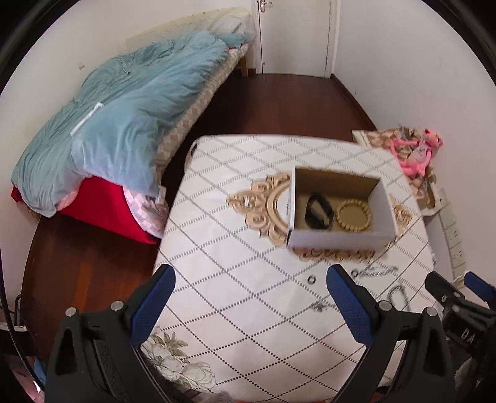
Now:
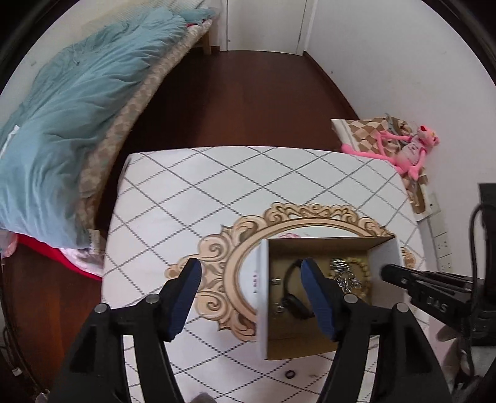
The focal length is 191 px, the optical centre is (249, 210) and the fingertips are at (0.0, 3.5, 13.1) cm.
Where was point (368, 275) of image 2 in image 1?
[368, 217]
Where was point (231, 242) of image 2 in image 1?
[272, 184]
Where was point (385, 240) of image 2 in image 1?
[375, 182]
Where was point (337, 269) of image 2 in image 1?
[345, 207]
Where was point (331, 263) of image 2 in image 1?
[341, 203]
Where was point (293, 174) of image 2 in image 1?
[315, 153]
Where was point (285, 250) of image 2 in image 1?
[308, 188]
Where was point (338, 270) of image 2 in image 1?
[346, 208]
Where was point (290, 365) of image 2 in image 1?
[312, 270]
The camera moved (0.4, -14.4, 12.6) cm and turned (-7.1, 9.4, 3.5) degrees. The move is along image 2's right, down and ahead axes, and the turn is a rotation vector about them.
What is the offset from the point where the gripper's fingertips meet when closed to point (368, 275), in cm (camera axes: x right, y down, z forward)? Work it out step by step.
In image 1: (368, 217)
Lens distortion: too large to triangulate
Estimated depth ≈ 23.1 cm
Right of the camera ≈ 17.5 cm
Down from the camera ≈ 9.5 cm
From the fingertips = (right, down, depth) - fingertips = (17.5, 9.5, 23.1) - (0.0, 3.5, 13.1) = (17.5, 6.0, 10.0) cm
Would closing now pinch that exact spot? no
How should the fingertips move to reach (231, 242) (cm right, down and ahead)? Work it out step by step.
In image 1: (272, 184)
Lens distortion: small
Corrected for the turn = (272, 184) rotated by (7.1, -9.4, -3.5) degrees = (238, 159)
Disparity in y = 159 - 242 = -83 px
Pixels from centre = 159 - 210 = -51 px
Depth = (focal length * move down - pixels from centre * move ahead) / disparity = (191 * (-14.4) - (-51) * 12.6) / (-83) = (-2750.4 - (-642.6)) / (-83) = -2107.8 / (-83) = 25.4 cm
Right of the camera = (x - centre x) * depth / focal length = (231 - 249) * 25.4 / 191 = -2.4 cm
Down from the camera = (y - centre y) * depth / focal length = (242 - 210) * 25.4 / 191 = 4.3 cm
From the fingertips = (right, down, depth) - fingertips = (-2.4, 4.3, 25.4) - (0.0, 3.5, 13.1) = (-2.4, 0.8, 12.3) cm
Would closing now pinch that exact spot? no
